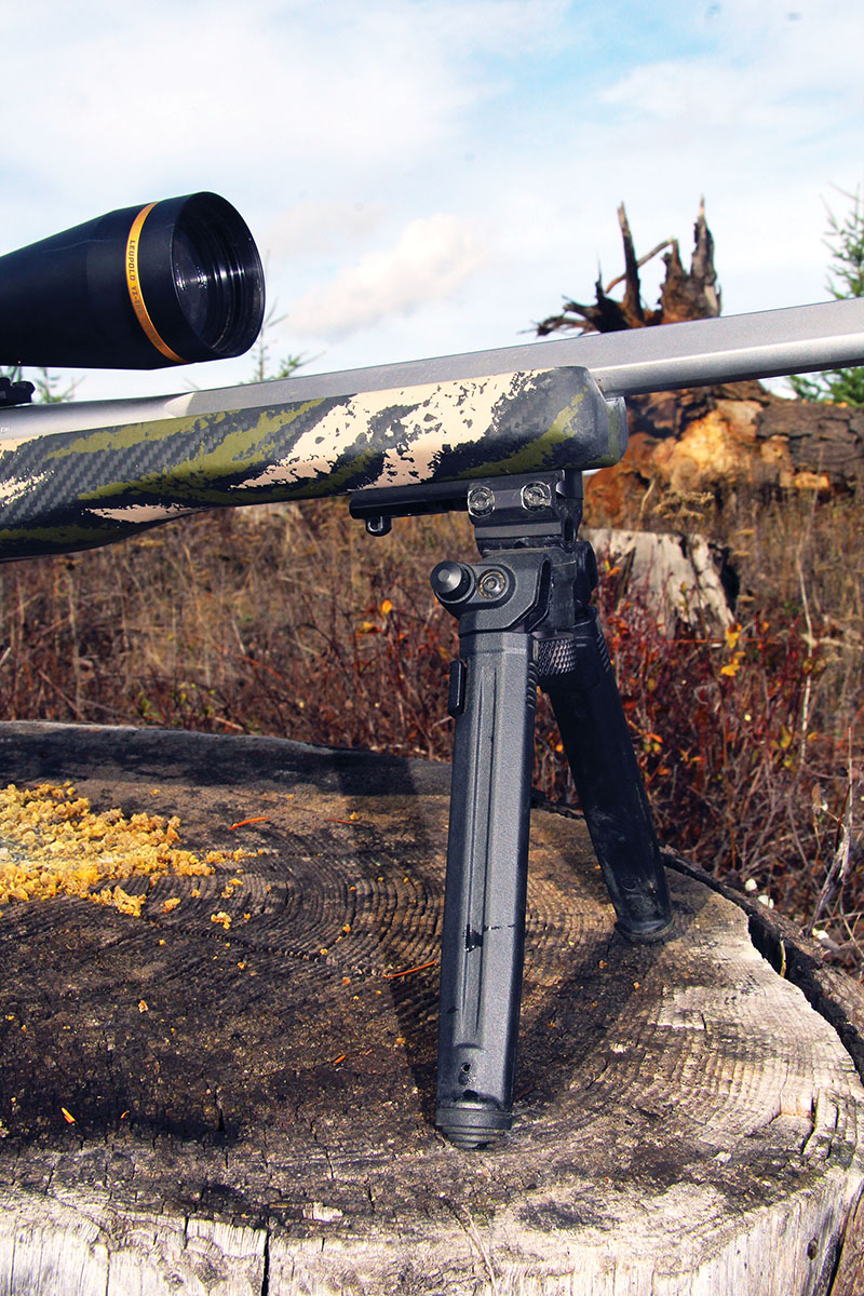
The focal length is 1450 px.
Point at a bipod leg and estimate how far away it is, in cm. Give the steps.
Pixel: (485, 847)
Opposite edges: (474, 1142), (495, 566)
Apparent size = √((495 − 474)² + (1142 − 566)²) = 576 px
True size ≈ 16.0 cm
Distance from the camera = focal length × true size ÷ apparent size = 1450 × 16.0 ÷ 576 = 40.3 cm
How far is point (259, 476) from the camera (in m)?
0.45
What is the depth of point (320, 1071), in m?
0.40
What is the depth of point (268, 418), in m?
0.45
